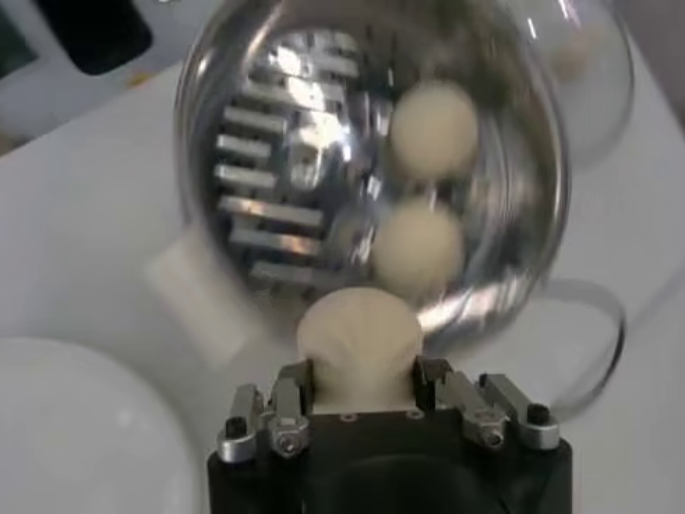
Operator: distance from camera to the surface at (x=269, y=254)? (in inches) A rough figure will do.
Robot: Maybe 14 inches.
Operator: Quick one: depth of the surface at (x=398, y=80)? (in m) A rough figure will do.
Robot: The surface at (x=398, y=80) sits about 0.41 metres away.
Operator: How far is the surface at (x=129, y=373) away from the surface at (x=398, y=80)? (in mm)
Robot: 372 millimetres
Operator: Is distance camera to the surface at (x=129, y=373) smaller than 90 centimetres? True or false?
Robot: True.
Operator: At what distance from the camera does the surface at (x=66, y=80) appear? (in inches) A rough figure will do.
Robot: About 35 inches.
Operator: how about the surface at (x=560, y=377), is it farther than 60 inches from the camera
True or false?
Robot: False.
